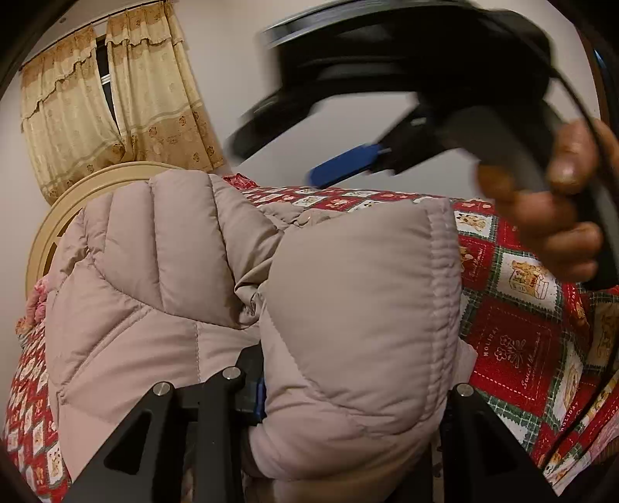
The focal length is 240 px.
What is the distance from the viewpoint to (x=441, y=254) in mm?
70

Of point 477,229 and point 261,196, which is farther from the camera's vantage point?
point 261,196

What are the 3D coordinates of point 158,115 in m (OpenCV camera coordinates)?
(-1.097, -1.079, 1.181)

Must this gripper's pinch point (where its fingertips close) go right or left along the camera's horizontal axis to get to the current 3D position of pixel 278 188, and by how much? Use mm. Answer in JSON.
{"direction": "left", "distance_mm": 116}

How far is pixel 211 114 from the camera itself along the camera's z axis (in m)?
1.475

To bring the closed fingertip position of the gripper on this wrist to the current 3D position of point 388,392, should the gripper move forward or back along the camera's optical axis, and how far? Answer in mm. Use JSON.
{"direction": "back", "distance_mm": 73}

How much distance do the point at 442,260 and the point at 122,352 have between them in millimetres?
200

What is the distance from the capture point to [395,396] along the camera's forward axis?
57mm

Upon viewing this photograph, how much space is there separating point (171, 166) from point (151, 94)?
24.88 inches

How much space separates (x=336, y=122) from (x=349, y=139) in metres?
0.144

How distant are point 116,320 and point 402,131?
0.253m

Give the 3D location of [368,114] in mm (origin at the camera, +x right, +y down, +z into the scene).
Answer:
(320, -856, 1127)

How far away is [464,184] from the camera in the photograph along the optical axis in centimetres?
100.1

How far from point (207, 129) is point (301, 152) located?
754 mm

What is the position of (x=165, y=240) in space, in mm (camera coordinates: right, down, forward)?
(-90, -16, 126)

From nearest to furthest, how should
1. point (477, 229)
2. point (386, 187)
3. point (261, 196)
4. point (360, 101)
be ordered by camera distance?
point (477, 229)
point (261, 196)
point (360, 101)
point (386, 187)

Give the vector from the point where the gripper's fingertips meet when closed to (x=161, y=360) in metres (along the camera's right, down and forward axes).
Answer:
(-0.106, 0.032, 0.004)

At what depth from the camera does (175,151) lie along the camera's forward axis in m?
1.365

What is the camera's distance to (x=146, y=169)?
1.237 m

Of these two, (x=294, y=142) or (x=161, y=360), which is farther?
(x=294, y=142)

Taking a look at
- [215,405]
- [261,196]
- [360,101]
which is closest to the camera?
[215,405]

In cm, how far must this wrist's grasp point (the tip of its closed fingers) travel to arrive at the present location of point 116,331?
15.4

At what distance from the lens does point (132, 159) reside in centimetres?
116.4

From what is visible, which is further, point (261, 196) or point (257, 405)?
point (261, 196)

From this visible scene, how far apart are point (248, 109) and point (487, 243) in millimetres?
2060

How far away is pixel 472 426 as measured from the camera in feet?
0.162

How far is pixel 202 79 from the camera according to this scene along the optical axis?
4.288ft
